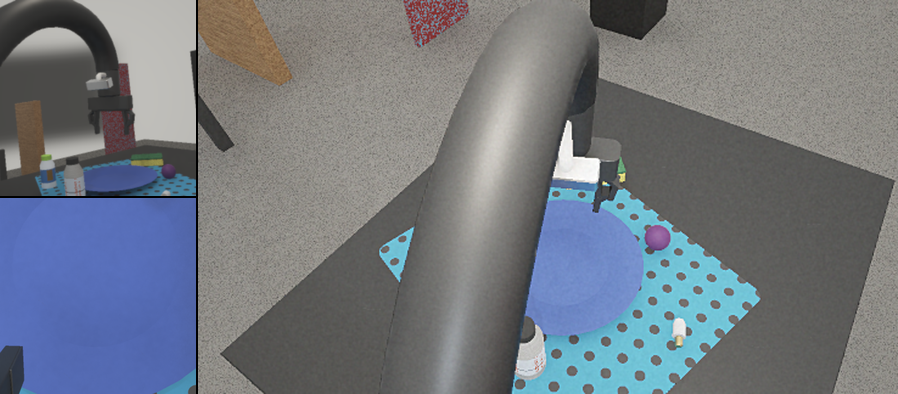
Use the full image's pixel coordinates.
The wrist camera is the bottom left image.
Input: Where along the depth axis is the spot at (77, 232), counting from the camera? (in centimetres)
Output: About 25.6 cm from the camera.
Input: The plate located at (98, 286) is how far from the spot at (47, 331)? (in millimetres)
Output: ~60 mm
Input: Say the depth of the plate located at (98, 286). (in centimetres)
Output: The plate located at (98, 286) sits about 27.0 cm away.
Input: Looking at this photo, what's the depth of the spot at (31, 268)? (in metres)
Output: That's 0.262 m.
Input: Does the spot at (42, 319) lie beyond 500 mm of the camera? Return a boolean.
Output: false
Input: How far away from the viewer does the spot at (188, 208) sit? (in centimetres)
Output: Roughly 25.1 cm.
